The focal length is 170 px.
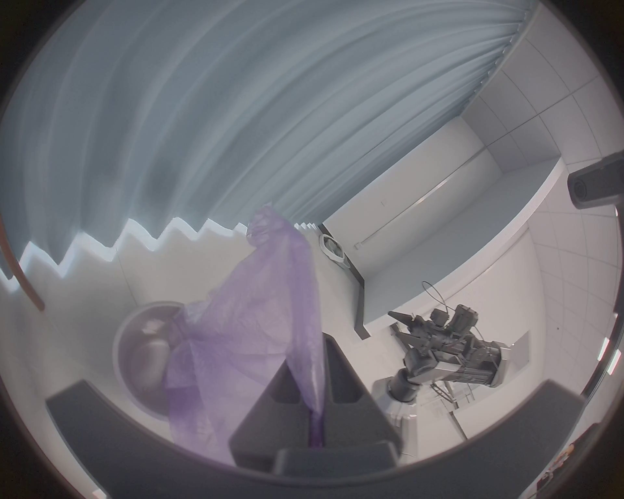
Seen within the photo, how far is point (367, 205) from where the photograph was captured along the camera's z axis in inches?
83.36

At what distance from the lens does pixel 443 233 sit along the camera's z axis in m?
1.71

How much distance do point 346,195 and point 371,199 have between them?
1.481 ft

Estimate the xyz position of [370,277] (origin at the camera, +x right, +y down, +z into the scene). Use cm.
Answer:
(82.9, 38.6, 229.7)

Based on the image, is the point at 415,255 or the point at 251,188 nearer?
the point at 251,188

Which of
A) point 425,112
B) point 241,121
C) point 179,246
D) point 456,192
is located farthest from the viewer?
point 456,192

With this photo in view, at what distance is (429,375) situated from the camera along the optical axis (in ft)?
0.96

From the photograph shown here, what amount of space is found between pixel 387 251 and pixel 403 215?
0.54 metres

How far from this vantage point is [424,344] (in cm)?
27.8

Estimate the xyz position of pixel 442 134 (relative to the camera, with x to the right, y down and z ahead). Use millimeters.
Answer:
(1684, -1485, 1543)

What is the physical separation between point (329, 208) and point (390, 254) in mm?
1078

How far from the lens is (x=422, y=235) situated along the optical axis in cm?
198.1

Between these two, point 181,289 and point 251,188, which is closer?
point 181,289

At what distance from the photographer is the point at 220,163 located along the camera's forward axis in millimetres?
521

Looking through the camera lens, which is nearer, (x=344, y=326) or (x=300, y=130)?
(x=300, y=130)

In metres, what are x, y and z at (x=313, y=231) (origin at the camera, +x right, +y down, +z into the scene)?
(0.016, -0.236, 2.126)

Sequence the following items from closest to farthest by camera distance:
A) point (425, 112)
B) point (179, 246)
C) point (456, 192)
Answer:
1. point (179, 246)
2. point (425, 112)
3. point (456, 192)

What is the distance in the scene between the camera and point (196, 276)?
61.2cm

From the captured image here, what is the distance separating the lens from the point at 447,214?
1.81m

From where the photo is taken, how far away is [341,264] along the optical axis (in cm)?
209.2

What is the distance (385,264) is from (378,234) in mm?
436

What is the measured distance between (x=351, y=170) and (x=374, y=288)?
4.291 feet

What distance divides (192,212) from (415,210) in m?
2.31
